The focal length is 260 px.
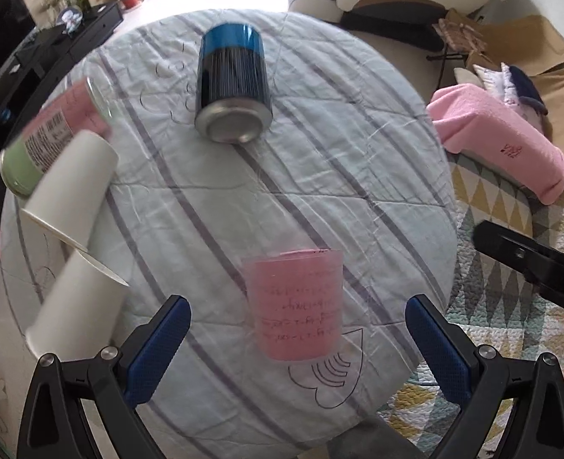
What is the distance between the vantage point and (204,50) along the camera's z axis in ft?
0.614

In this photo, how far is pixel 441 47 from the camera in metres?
1.242

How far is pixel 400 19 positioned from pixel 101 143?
177.2 centimetres

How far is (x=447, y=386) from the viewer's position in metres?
0.065

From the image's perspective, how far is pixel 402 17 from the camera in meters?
1.068

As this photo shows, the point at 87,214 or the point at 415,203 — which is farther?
the point at 415,203

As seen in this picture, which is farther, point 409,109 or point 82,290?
point 409,109

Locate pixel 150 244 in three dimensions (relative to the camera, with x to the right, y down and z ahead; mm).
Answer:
(-107, 13, 193)

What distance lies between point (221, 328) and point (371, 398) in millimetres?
139

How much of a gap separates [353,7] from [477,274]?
151.9 centimetres

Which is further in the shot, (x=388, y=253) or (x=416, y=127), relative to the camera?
(x=416, y=127)

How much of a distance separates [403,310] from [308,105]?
0.689 feet

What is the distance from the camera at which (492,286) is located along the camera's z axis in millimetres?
574

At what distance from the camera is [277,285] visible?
0.144 metres

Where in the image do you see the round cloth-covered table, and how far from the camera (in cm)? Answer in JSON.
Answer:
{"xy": [344, 181], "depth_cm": 21.9}

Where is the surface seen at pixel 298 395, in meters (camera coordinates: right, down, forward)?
(0.011, 0.129, 0.172)

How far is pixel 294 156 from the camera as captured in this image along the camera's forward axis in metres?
0.221

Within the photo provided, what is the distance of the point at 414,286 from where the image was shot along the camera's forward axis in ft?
0.658
